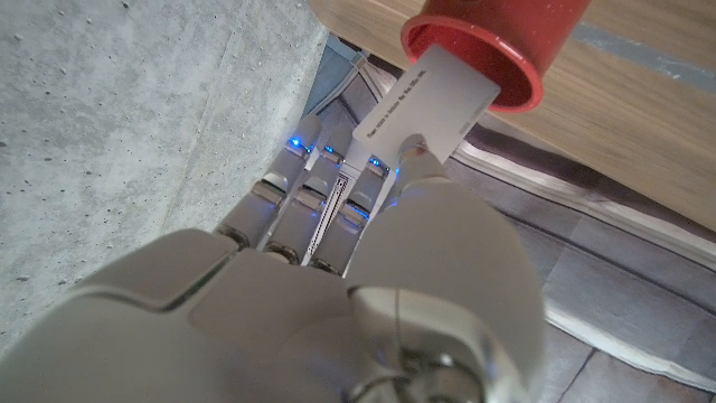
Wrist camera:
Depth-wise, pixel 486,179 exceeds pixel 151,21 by 163 millimetres.
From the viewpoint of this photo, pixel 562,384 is 400 millimetres away.
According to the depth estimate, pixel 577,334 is 387 millimetres from the camera.
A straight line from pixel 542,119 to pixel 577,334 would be 311 millimetres long.
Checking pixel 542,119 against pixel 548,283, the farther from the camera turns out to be pixel 548,283.
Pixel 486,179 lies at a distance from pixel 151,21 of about 519 millimetres.
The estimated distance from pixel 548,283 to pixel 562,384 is 151 millimetres.
